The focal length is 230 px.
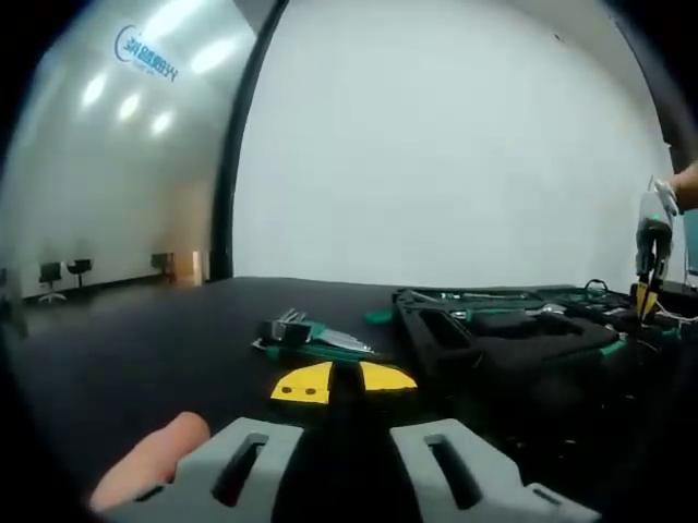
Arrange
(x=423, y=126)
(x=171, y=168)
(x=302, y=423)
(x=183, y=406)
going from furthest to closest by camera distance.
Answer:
(x=423, y=126), (x=171, y=168), (x=183, y=406), (x=302, y=423)

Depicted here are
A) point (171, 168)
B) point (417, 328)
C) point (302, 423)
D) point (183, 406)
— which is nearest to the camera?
point (302, 423)

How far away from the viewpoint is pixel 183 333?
0.636ft

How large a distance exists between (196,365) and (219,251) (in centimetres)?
57.2

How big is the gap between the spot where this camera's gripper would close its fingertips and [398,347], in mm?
123

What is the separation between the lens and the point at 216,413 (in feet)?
0.324

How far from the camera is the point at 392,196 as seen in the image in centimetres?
61.2

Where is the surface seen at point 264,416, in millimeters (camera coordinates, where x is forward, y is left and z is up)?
(63, 31, -54)

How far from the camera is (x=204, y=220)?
0.575 meters

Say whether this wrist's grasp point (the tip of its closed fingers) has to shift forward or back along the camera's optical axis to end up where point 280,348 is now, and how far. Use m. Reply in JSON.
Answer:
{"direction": "forward", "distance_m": 0.064}

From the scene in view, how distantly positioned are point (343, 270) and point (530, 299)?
47.3 cm

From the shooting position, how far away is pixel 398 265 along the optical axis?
626 mm

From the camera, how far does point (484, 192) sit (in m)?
0.586

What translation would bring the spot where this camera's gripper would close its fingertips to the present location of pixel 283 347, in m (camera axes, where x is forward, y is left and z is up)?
(0.065, 0.060, -0.026)

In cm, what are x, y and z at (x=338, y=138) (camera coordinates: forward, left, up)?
(61.0, 4.4, 35.9)

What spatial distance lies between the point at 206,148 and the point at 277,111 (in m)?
0.262

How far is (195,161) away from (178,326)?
50.9 centimetres

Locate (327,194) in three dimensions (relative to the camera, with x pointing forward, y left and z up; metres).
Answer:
(0.626, 0.072, 0.187)

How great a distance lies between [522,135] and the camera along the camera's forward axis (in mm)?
549

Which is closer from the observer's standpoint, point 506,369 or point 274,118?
point 506,369

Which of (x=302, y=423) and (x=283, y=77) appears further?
(x=283, y=77)

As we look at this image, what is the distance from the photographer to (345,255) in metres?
0.636

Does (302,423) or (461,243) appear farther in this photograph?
(461,243)

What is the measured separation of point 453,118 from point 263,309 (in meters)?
0.731

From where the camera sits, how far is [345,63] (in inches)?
22.98

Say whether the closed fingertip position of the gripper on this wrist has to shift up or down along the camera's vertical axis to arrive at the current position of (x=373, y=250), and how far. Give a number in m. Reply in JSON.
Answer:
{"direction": "up", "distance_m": 0.081}

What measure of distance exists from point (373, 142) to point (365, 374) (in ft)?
2.115
